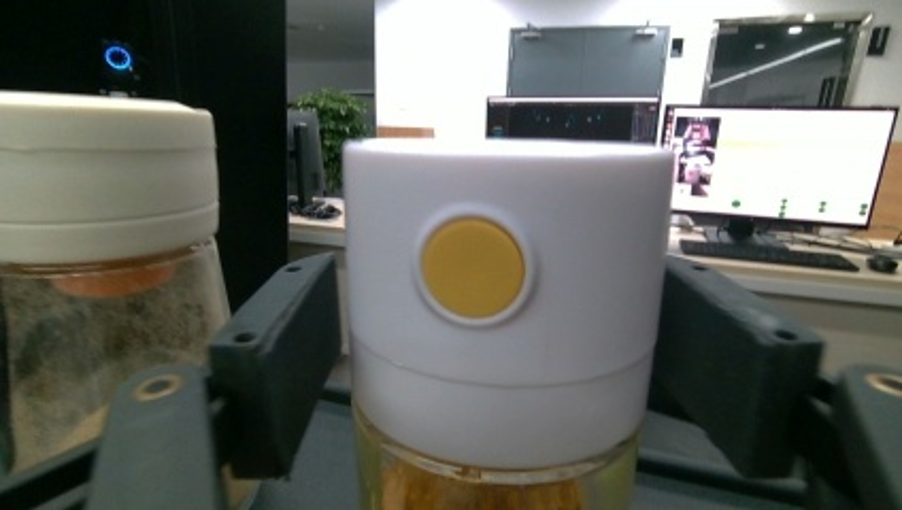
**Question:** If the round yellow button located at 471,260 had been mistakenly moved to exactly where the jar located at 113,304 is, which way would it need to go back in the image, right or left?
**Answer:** Right.

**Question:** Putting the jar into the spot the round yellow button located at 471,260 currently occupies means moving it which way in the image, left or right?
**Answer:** Right.

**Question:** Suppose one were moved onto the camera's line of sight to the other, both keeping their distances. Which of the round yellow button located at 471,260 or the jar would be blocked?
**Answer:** The jar.

